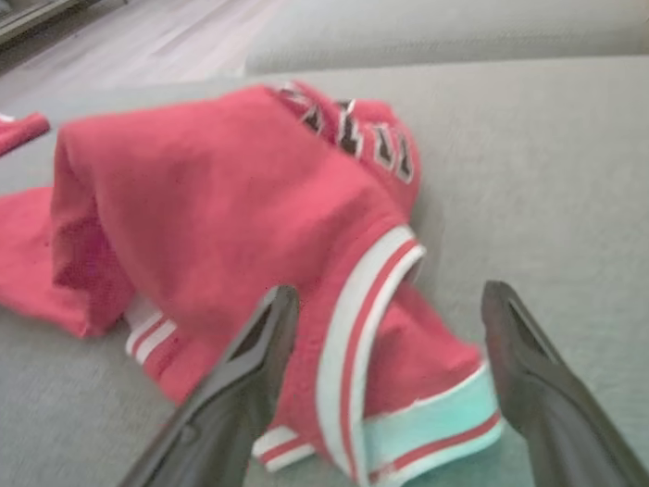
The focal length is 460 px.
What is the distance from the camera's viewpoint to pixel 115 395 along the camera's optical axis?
0.214 meters

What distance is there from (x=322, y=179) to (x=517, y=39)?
0.460 metres

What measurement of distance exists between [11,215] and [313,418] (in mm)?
232

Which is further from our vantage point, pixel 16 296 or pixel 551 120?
pixel 551 120

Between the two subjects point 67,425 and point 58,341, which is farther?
point 58,341

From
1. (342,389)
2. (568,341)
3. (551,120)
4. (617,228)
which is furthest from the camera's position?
(551,120)

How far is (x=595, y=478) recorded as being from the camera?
5.7cm

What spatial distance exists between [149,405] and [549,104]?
29.2 cm

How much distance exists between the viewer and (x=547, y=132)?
10.48 inches

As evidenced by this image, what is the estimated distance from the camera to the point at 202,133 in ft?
0.503

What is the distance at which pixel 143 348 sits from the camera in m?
0.215

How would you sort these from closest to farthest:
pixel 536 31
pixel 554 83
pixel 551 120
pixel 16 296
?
pixel 16 296, pixel 551 120, pixel 554 83, pixel 536 31

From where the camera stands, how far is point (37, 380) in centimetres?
23.5

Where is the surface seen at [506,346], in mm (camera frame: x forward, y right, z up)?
(84, 35, -20)

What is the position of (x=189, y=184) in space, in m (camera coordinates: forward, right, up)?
(0.149, -0.041, 0.018)

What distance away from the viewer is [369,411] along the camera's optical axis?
0.501ft

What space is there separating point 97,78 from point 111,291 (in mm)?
1923

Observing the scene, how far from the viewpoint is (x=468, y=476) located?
14.8 cm

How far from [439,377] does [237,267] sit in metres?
0.075

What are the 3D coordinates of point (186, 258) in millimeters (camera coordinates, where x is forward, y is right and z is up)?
(152, -44, -5)

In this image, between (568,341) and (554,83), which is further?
(554,83)

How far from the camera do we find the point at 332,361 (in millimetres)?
148
